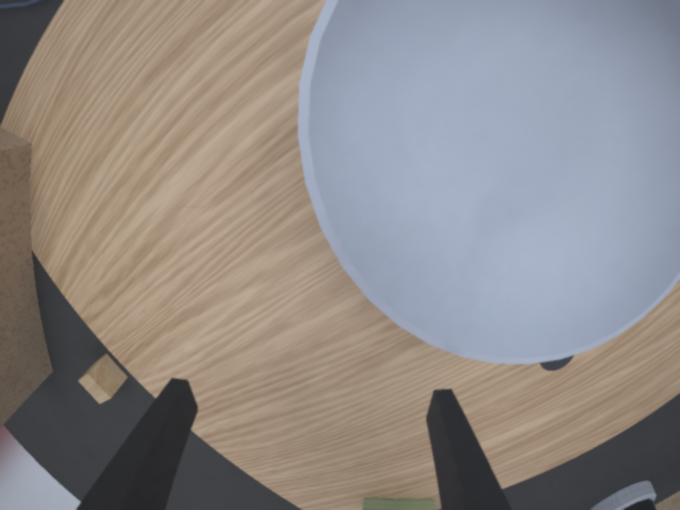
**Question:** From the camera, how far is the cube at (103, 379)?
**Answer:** About 0.187 m from the camera.

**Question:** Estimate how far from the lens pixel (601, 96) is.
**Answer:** Roughly 0.097 m.

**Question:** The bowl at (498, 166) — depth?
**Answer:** Close to 0.116 m.

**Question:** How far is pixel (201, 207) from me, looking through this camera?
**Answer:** Pixel (201, 207) sits about 0.143 m away.

